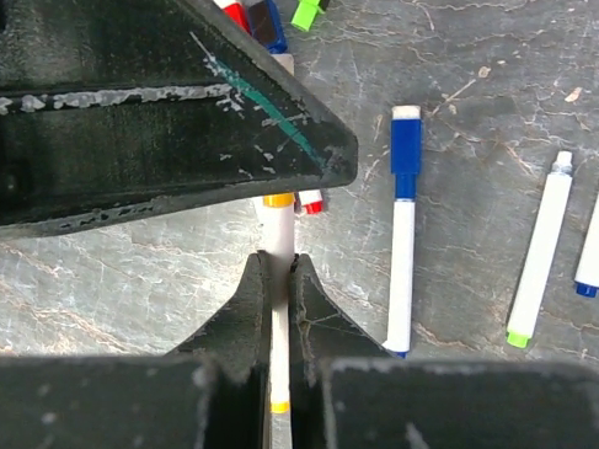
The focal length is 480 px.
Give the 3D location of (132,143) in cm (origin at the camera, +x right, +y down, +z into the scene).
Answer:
(-3.4, -1.6, 9.5)

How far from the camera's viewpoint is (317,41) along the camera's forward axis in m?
0.229

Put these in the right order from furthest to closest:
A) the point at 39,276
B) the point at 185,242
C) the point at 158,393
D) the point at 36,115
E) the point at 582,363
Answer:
the point at 39,276 → the point at 185,242 → the point at 582,363 → the point at 36,115 → the point at 158,393

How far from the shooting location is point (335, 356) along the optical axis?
0.246 feet

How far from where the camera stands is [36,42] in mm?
84

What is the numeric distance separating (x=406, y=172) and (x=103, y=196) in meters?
0.142

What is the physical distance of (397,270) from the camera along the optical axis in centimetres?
21.4

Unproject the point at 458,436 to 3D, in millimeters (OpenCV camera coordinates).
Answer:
(11, 14, 32)

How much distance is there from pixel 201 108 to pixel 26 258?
0.815ft

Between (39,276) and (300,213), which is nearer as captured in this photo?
(300,213)

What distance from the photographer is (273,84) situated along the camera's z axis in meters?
0.101

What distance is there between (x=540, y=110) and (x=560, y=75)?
0.61 inches

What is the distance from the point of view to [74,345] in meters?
0.282

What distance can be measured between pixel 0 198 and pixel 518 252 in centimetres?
19.1

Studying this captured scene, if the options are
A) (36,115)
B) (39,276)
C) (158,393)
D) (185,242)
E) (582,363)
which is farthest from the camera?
(39,276)

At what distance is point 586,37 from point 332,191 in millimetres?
123

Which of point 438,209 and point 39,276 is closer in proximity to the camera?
point 438,209

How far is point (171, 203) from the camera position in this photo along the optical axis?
0.098 meters

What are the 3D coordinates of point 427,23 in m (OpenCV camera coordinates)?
(0.057, -0.090, 0.214)

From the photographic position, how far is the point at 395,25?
0.218 meters

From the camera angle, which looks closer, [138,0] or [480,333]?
[138,0]

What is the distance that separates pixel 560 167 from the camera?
193 millimetres

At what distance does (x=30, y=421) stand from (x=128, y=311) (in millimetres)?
252
